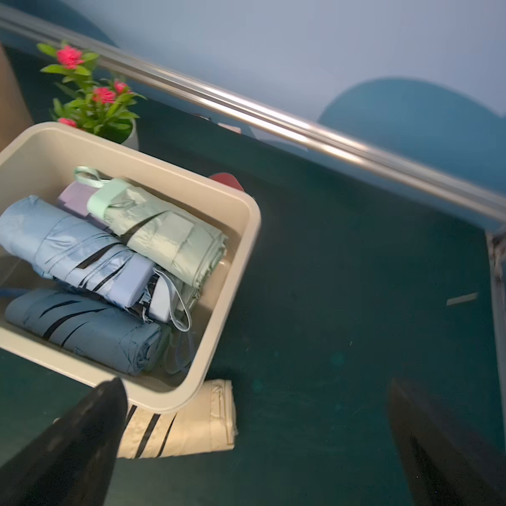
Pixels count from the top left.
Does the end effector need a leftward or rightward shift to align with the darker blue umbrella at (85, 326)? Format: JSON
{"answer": "left"}

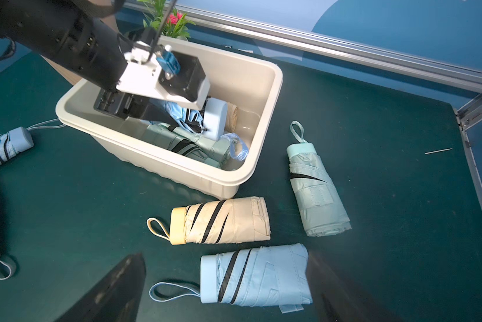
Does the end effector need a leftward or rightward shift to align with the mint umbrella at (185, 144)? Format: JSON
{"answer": "left"}

